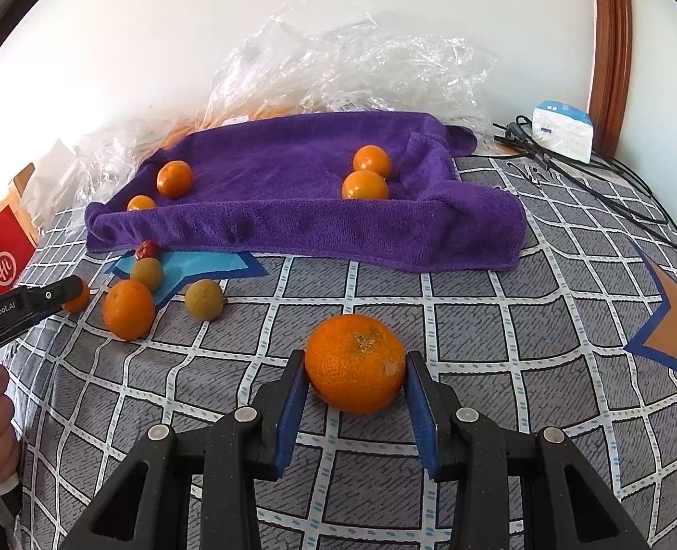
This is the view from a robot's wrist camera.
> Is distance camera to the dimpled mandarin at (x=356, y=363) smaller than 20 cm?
yep
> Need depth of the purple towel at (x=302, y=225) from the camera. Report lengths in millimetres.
~179 mm
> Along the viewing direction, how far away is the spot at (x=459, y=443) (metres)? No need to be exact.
~0.07 m
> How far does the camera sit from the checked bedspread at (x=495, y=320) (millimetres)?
~137 mm
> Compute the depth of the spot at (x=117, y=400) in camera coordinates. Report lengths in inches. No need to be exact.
~5 in
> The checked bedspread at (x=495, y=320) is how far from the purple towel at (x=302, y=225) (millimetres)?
~124 mm
